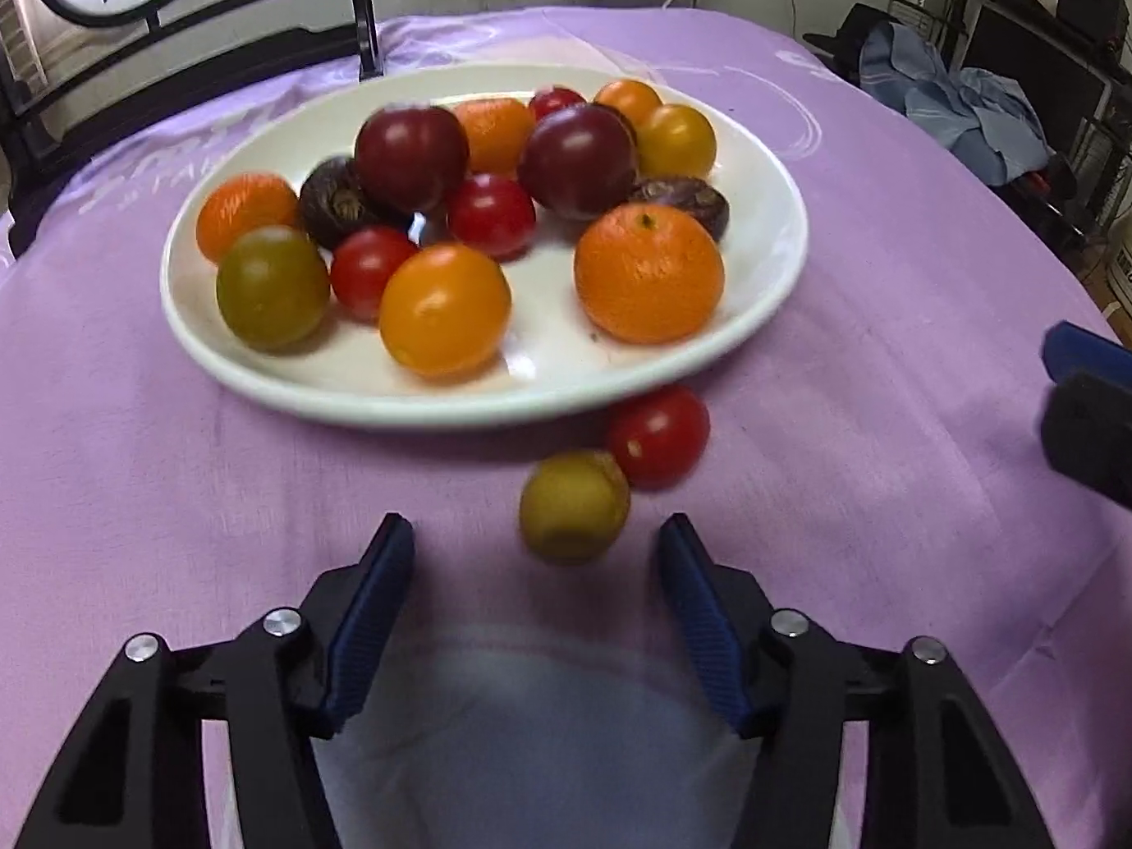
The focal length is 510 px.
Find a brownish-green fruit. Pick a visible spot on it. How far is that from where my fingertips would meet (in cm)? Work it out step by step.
Where the fingertips would meet: at (533, 530), depth ≈ 13.1 cm
Brownish-green fruit: at (575, 494), depth ≈ 10.9 cm
Forward = object depth - fingertip depth = 10.9 - 13.1 = -2.2 cm
Right of the fingertips ≈ 0.9 cm
Down from the fingertips ≈ -1.4 cm
Straight-line distance = √(forward² + right² + down²) = √((-2.2)² + 0.9² + (-1.4)²) = 2.8 cm
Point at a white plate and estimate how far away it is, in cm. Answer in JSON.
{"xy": [557, 368], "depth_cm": 14.7}
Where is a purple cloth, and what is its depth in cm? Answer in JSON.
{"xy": [193, 520], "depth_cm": 12.4}
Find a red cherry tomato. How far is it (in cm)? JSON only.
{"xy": [657, 434], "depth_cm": 12.0}
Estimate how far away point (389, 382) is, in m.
0.144
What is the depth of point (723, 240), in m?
0.183
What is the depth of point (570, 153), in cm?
15.1
